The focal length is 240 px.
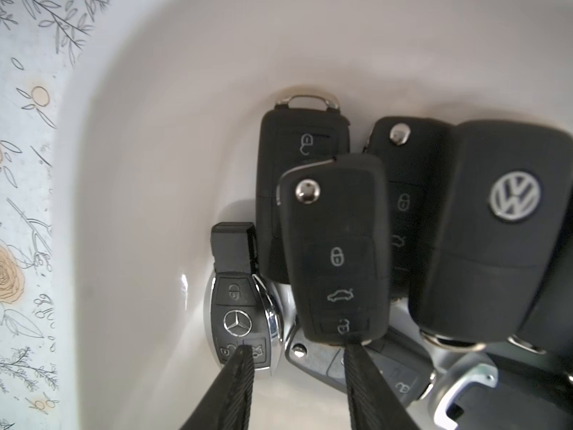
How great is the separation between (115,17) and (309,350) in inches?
5.99

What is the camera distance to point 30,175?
0.125 m

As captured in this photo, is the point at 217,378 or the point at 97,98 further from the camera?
the point at 97,98

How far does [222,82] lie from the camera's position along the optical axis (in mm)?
101

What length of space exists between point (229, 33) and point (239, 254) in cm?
8.2

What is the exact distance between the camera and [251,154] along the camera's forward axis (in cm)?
10.6

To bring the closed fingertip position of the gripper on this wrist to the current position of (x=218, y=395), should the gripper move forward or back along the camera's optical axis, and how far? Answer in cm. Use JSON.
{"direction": "back", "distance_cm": 2.7}

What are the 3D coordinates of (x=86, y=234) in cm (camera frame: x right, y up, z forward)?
(-10.4, -1.0, 12.9)

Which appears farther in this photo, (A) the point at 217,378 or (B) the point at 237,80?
(B) the point at 237,80

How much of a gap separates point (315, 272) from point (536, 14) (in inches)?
4.42

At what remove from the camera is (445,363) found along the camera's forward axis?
0.364ft

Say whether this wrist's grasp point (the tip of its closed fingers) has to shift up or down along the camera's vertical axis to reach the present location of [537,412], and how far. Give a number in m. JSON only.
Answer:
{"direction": "down", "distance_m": 0.027}

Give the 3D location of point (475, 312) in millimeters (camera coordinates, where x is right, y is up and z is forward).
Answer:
(60, -29, 75)

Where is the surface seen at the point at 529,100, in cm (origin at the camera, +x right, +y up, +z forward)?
(9.0, 4.0, 8.7)

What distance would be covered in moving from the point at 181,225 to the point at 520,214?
0.130 m

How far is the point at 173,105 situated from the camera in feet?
0.348

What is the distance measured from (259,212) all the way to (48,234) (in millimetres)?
123

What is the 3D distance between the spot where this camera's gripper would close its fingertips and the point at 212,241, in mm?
54

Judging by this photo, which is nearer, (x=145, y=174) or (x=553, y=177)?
(x=553, y=177)

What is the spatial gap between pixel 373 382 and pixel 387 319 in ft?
0.068

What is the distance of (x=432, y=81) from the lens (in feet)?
0.294

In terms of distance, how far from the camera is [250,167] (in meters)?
0.107

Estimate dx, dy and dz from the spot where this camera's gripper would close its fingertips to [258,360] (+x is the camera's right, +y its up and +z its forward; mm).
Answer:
(-17, -13, 18)

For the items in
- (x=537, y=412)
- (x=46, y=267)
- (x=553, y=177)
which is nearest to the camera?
(x=553, y=177)

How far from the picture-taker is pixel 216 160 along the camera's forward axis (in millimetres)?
109

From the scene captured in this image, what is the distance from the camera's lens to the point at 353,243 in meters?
0.073

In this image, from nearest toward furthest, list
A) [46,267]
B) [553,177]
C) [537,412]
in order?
[553,177], [537,412], [46,267]
